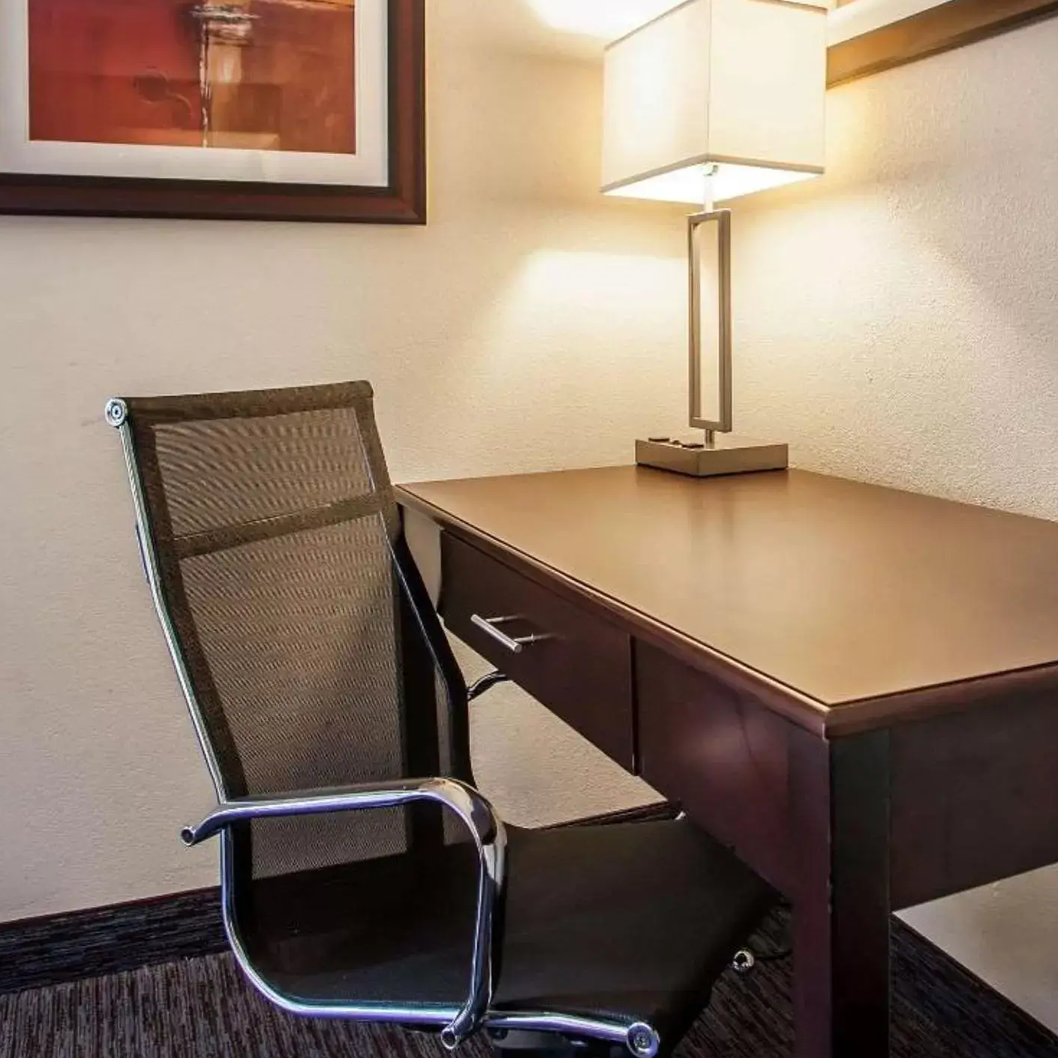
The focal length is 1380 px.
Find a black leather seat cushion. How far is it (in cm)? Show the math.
Location: (551, 921)
Opposite edges: (244, 934), (767, 908)
Apparent size = √((767 − 244)² + (934 − 908)²) = 524 px
Real size ≈ 52.1 cm
Depth = focal length × real size ÷ apparent size = 1380 × 52.1 ÷ 524 = 137.2 cm
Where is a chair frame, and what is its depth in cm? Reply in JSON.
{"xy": [370, 794], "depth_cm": 125.1}
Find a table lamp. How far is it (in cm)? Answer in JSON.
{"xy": [703, 156], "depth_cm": 184.3}
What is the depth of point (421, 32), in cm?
221.4
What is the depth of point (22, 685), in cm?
202.7
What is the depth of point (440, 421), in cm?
227.6
